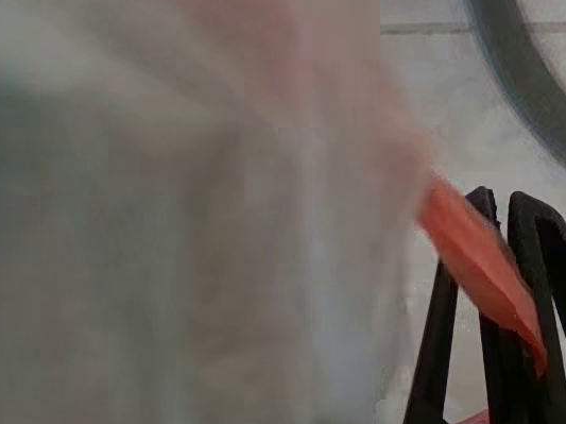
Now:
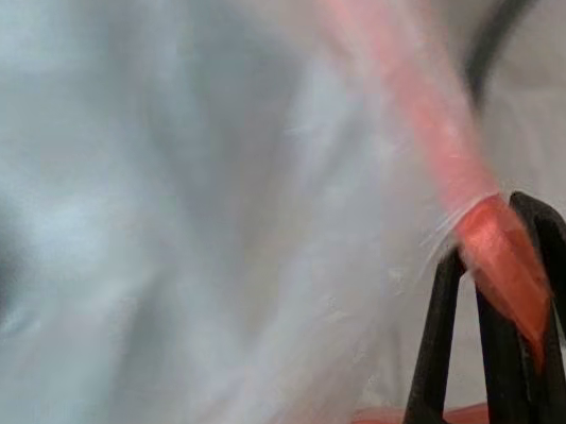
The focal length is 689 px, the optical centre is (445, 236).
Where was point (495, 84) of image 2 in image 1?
out of view
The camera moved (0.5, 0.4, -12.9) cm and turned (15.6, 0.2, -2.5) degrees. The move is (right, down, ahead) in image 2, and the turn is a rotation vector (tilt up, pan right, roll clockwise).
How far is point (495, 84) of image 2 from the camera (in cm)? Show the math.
Same point in image 1: out of view, so can't triangulate
Depth ~ 36.3 cm
